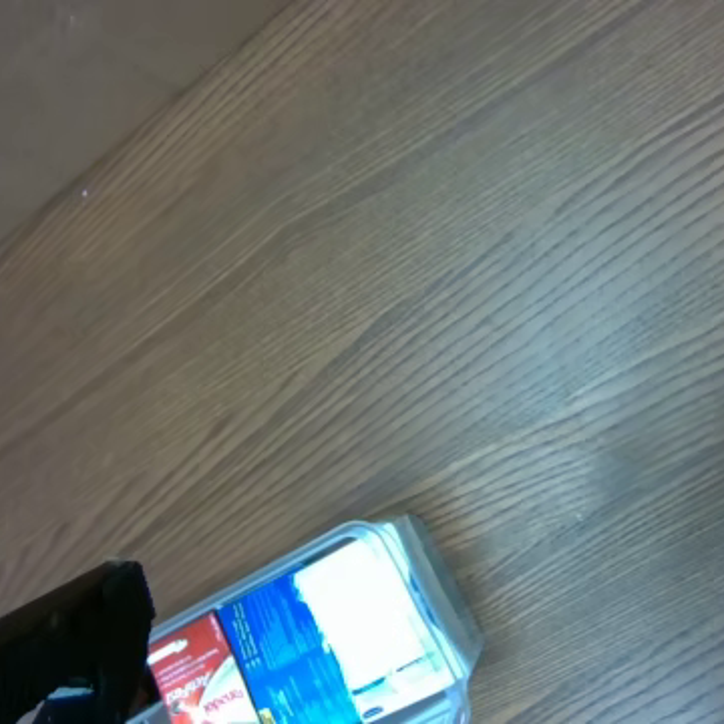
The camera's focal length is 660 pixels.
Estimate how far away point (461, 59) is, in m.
0.469
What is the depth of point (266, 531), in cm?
50.4
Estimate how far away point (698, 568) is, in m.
0.415
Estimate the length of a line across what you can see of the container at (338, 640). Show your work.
Actual size ≈ 23.1 cm
Edge pixels: (167, 620), (473, 620)
Size in the image = 473 − 167 = 306 px
